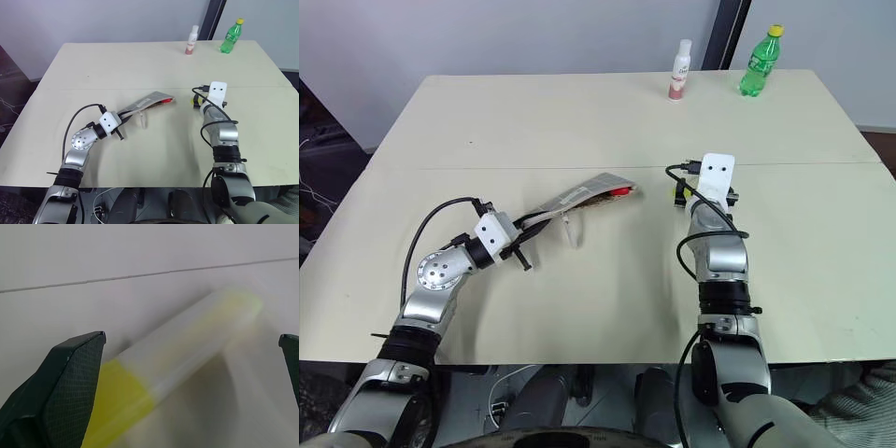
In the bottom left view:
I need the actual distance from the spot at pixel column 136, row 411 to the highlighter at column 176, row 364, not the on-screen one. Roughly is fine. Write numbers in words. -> three centimetres
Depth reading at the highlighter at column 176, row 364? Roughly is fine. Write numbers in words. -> twelve centimetres
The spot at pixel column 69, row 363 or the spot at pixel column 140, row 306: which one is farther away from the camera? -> the spot at pixel column 140, row 306
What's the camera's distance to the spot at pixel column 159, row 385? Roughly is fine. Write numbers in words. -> eleven centimetres
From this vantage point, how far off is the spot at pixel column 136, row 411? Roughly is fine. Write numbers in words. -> eleven centimetres
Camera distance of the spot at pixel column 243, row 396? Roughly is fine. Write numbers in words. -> thirteen centimetres
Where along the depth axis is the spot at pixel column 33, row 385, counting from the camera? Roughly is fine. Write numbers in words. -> six centimetres
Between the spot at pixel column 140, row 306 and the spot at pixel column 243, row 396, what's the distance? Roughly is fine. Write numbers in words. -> eight centimetres
